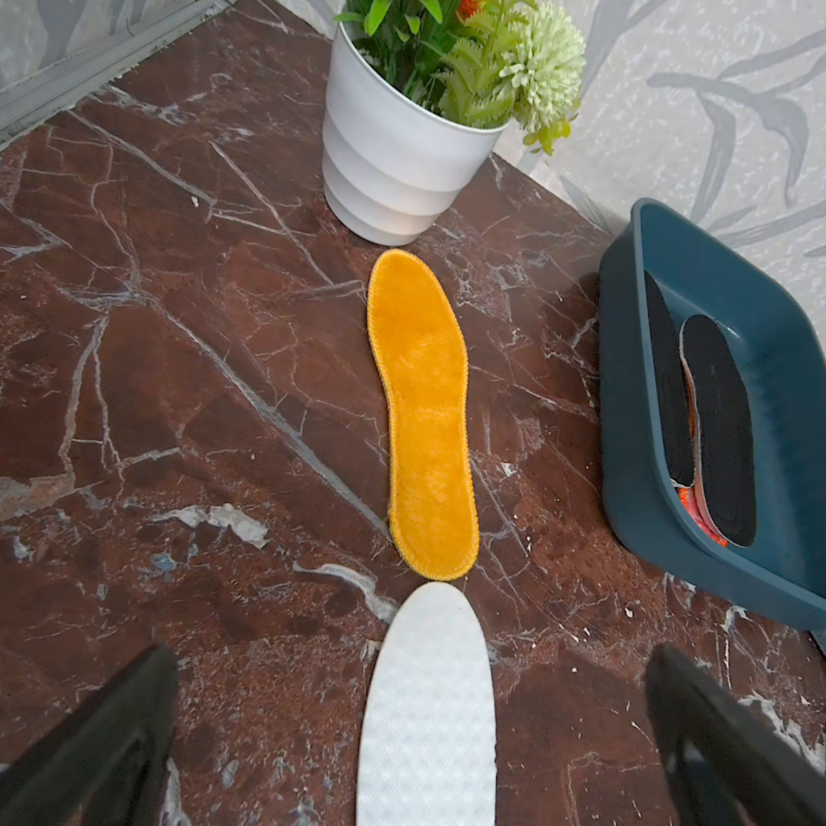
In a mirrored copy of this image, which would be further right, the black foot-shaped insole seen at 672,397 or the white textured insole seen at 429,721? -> the white textured insole
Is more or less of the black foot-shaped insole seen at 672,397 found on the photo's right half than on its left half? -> more
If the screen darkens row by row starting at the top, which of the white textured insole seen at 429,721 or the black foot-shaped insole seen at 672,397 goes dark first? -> the black foot-shaped insole
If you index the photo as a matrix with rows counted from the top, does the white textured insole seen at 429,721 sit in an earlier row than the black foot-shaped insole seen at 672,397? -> no
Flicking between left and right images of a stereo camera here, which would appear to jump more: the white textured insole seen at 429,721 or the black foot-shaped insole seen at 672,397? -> the white textured insole
